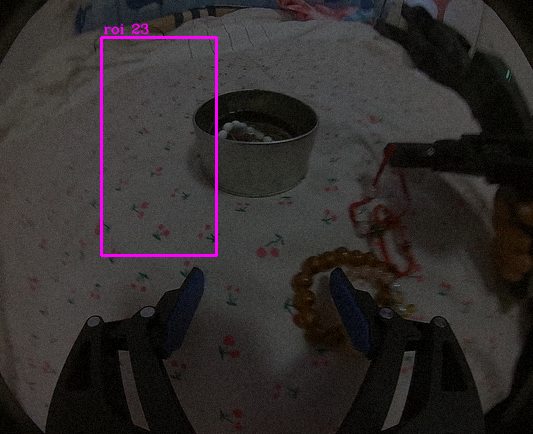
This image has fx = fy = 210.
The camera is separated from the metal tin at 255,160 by 0.129 m.
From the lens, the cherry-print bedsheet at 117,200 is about 0.138 m away.
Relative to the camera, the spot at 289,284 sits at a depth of 0.118 m.
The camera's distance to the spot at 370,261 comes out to 0.126 m.
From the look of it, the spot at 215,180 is 0.153 m from the camera.
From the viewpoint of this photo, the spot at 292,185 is 0.159 m away.
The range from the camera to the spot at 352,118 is 0.207 m.
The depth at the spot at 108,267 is 0.111 m.
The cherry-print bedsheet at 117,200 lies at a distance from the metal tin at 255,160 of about 0.119 m.
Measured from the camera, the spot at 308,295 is 0.113 m away.
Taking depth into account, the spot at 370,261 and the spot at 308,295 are 0.051 m apart.
